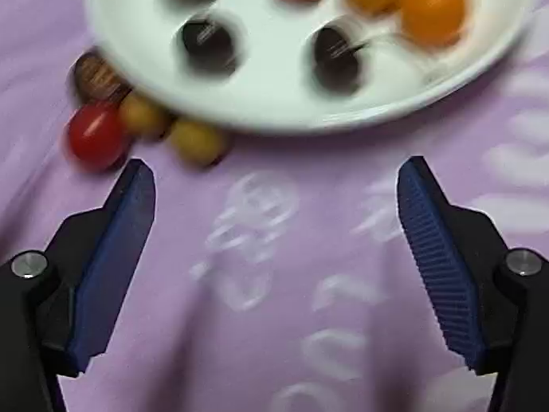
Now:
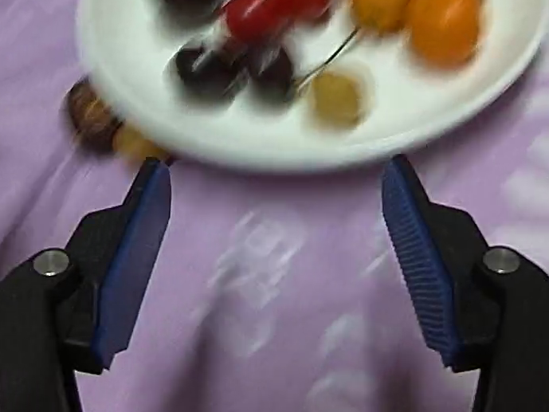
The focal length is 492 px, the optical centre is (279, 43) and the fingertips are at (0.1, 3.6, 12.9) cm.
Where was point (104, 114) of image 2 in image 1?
[113, 80]
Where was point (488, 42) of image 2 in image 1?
[474, 25]
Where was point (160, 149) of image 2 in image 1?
[165, 113]
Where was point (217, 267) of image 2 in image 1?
[216, 226]
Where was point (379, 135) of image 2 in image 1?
[371, 105]
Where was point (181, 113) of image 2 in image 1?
[186, 81]
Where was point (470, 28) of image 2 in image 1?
[457, 11]
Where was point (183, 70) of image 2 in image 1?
[188, 42]
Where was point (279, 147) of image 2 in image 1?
[277, 112]
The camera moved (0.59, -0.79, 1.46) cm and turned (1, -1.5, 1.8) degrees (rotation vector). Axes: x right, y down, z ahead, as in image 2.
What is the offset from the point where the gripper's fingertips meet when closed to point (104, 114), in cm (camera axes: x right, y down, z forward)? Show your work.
Same point in image 1: (113, 80)
Lens distortion: too large to triangulate
Depth by eye: about 22.1 cm
Right of the camera: about -8.3 cm
Down from the camera: about 3.4 cm
Offset = (right, down, depth) - fingertips = (-8.3, 3.4, 22.1) - (0.1, 3.6, 12.9) = (-8.4, -0.2, 9.2) cm
Between the fingers? no
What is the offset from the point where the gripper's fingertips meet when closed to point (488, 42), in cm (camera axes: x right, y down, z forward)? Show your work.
Same point in image 1: (474, 25)
Lens distortion: too large to triangulate
Depth by eye: about 21.8 cm
Right of the camera: about 9.9 cm
Down from the camera: about 0.0 cm
Offset = (right, down, depth) - fingertips = (9.9, 0.0, 21.8) - (0.1, 3.6, 12.9) = (9.8, -3.6, 8.9) cm
Between the fingers? no
